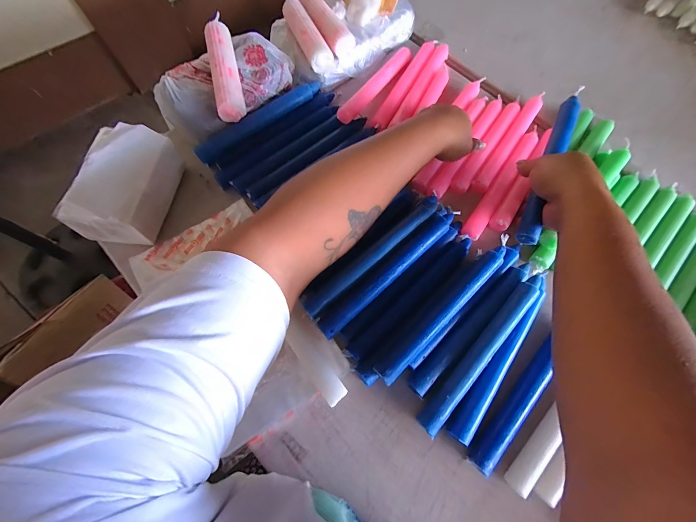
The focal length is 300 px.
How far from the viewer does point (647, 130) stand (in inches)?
18.74

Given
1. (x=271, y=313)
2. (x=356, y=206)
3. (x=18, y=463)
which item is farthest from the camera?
(x=356, y=206)

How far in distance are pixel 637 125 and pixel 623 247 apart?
41.5 cm

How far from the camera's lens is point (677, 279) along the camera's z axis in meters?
0.36

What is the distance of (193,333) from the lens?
0.565 ft

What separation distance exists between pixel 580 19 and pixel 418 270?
635 mm

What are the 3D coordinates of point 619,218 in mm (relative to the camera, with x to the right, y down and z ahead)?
(215, -33, 237)

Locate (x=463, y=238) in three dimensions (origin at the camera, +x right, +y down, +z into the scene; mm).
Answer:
(145, -28, 375)

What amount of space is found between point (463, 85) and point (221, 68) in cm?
36.6

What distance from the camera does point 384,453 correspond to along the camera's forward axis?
302 mm

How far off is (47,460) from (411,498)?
29.2 cm

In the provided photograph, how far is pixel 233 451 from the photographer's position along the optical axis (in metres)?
0.30

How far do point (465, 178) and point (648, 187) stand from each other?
253mm

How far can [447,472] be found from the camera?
0.30 m

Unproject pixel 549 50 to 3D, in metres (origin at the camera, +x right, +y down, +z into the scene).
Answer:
(0.365, -0.382, 0.543)

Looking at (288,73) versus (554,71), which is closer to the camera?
(288,73)

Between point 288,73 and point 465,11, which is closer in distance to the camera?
point 288,73

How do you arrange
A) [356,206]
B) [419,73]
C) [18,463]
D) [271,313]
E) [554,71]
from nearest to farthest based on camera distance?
[18,463] < [271,313] < [356,206] < [419,73] < [554,71]

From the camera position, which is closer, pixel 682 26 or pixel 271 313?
pixel 271 313

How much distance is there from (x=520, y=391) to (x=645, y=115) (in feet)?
1.71

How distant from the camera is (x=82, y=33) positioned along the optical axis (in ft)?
4.10

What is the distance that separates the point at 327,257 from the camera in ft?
0.84

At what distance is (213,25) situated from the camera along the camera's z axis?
393 millimetres
